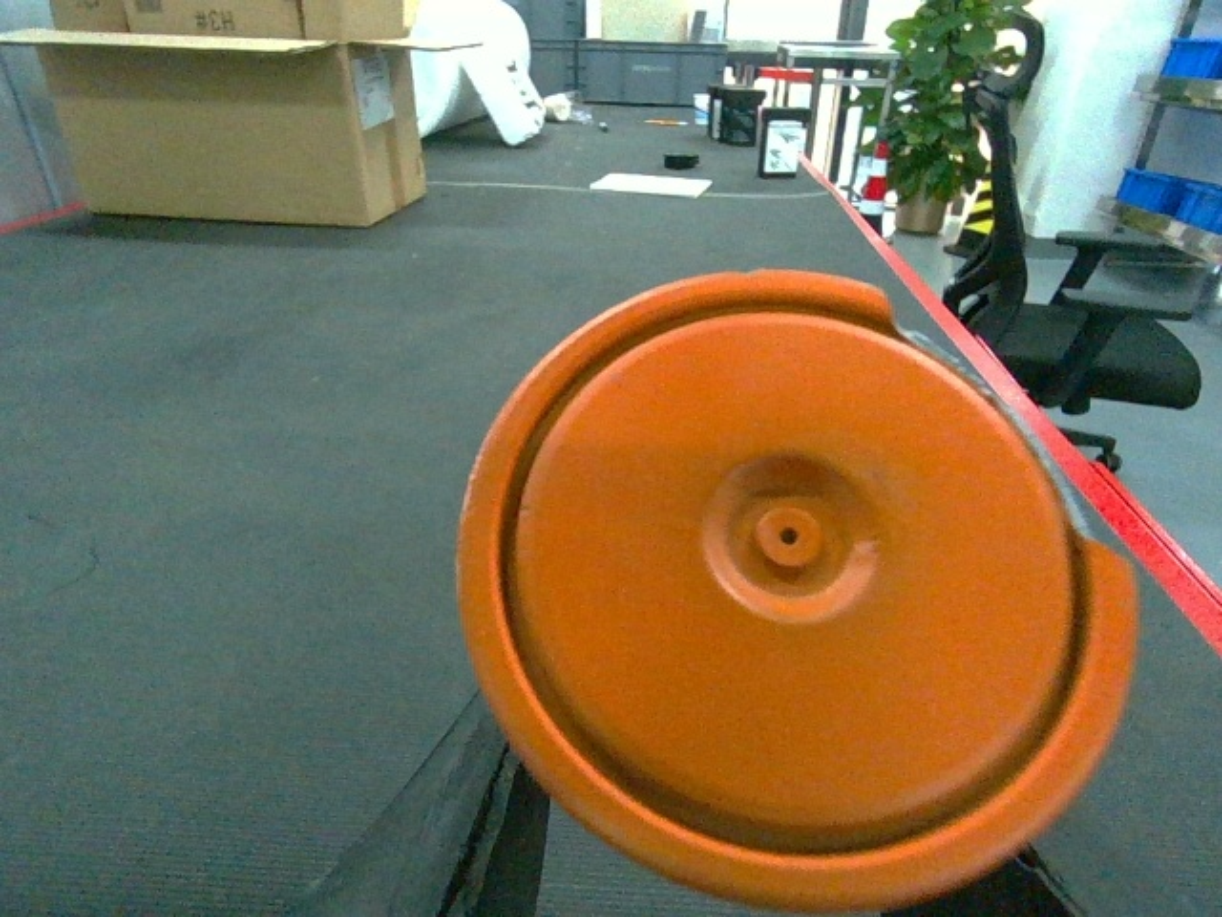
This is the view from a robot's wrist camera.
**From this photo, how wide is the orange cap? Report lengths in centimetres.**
5.1 cm

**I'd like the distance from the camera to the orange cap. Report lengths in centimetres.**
6.6 cm

